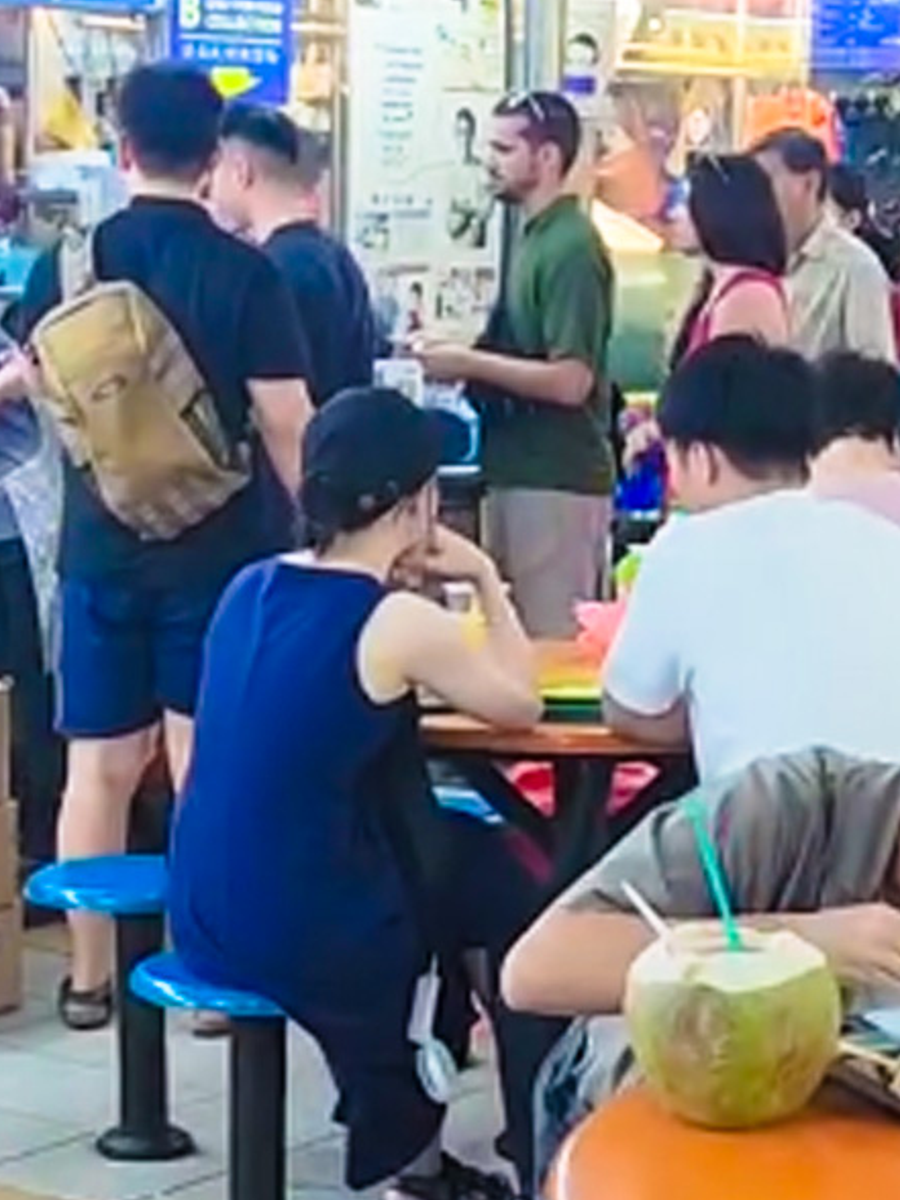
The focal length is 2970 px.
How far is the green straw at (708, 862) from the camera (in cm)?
268.2
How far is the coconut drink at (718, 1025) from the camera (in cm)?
234.4
